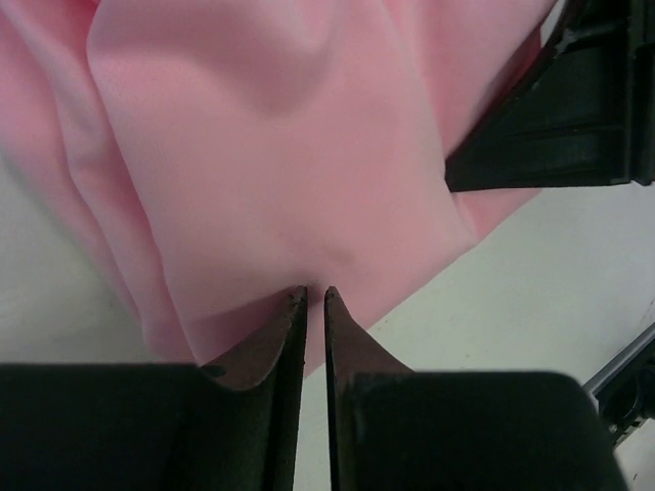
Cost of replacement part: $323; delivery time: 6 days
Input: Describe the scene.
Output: A piece of pink fabric lies loosely folded on a white surface. Dark gripper fingers are at the bottom of the view, and another black, angular object reaches in from the upper right, over the fabric. Part of a dark item with a metallic edge shows at the lower right.
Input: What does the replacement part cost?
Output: $323
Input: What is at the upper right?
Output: A black, angular object, possibly another gripper's finger.
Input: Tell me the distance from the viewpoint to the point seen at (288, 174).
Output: 14.7 centimetres
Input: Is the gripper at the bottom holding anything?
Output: It doesn't appear to be holding anything.
